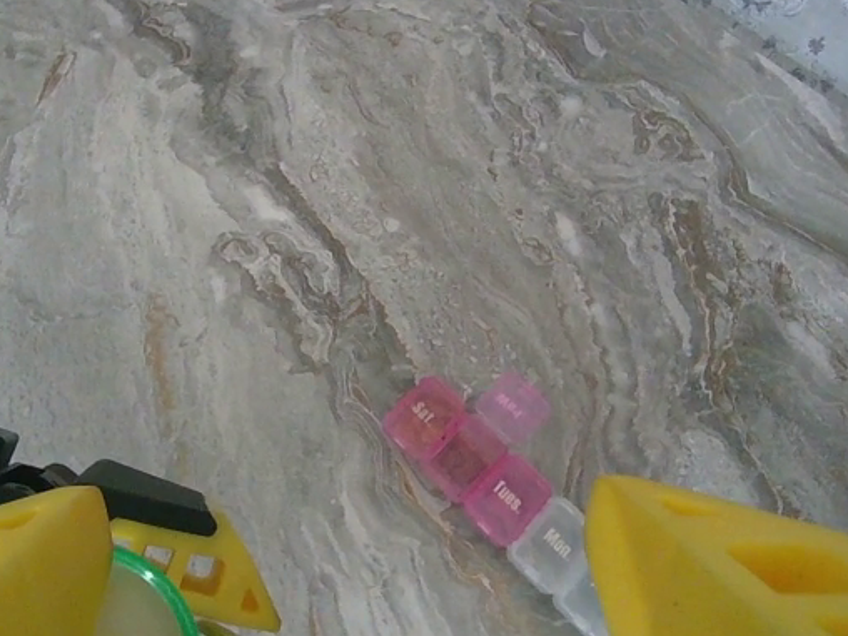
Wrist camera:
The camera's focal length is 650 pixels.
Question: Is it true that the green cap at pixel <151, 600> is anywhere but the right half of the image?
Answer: Yes

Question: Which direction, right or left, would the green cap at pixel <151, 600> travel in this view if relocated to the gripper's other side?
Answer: Right

